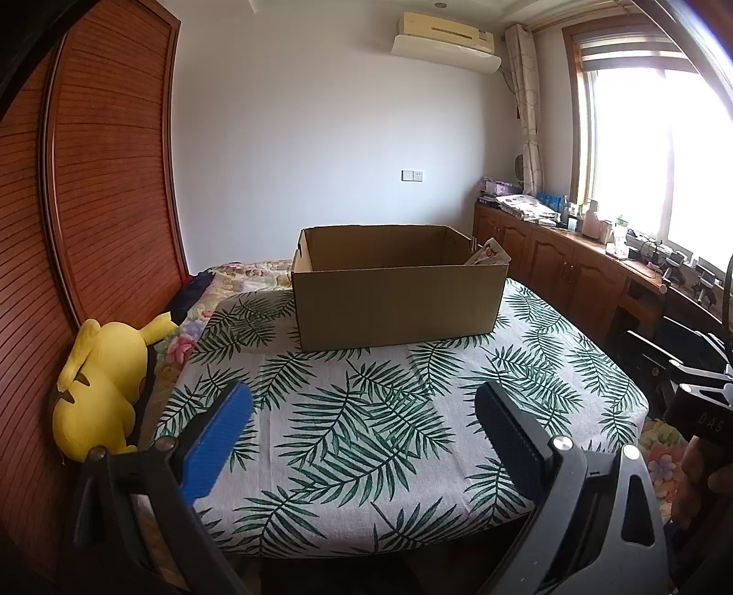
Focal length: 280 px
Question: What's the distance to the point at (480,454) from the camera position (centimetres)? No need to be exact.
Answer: About 24 cm.

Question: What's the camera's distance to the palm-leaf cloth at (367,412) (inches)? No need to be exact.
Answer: Looks like 12 in.

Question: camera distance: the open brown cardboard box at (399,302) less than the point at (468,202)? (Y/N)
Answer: Y

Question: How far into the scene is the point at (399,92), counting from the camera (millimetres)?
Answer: Maybe 1688 mm.

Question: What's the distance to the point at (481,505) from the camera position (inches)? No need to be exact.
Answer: Around 7 in.

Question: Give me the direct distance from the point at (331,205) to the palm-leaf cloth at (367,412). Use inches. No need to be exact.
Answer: Looks like 78 in.

